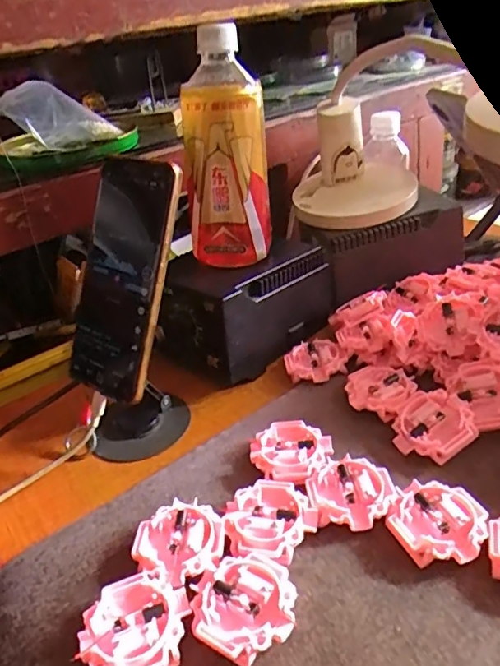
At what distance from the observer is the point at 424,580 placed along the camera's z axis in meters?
0.288

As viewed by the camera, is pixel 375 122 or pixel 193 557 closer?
pixel 193 557

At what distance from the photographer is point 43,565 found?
1.041ft

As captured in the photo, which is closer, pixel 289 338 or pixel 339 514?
pixel 339 514

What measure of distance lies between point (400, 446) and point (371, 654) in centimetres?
14.3

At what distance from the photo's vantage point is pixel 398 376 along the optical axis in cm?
42.0

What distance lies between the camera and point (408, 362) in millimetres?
429

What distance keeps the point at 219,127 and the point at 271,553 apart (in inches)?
12.30

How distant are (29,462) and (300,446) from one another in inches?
8.35

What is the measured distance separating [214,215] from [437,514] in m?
0.286

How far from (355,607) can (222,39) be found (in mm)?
402

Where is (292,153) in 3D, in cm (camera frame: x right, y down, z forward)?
(4.9, -20.9, 61.5)

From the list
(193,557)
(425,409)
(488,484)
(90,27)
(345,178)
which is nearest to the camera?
(193,557)

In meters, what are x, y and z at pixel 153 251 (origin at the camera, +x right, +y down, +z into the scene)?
(-0.064, -0.054, 0.350)

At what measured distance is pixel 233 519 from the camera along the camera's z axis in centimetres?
32.3

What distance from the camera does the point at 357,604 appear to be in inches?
11.00

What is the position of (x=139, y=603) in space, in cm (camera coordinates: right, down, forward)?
(-5.8, 14.3, 27.9)

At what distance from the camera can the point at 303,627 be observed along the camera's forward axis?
0.893ft

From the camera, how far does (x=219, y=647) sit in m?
0.258

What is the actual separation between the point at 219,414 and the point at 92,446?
10.0cm

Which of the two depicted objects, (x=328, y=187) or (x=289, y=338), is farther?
(x=328, y=187)

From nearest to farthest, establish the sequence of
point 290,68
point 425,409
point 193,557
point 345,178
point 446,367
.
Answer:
point 193,557, point 425,409, point 446,367, point 345,178, point 290,68

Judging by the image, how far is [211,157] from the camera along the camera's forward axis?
0.426 meters
